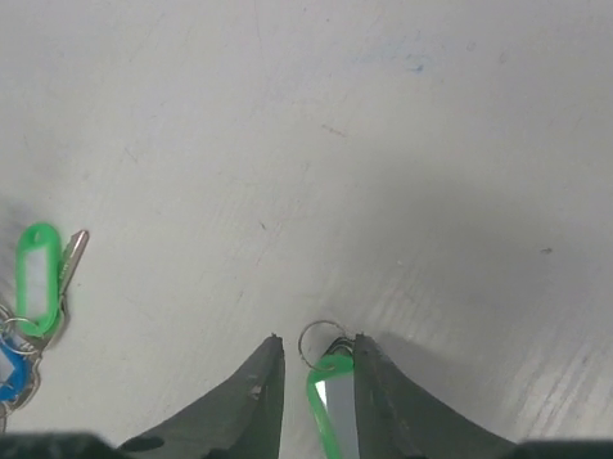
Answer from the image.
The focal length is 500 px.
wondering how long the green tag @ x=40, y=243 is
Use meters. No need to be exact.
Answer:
0.05 metres
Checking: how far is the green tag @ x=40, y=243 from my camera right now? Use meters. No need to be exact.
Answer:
0.21 metres
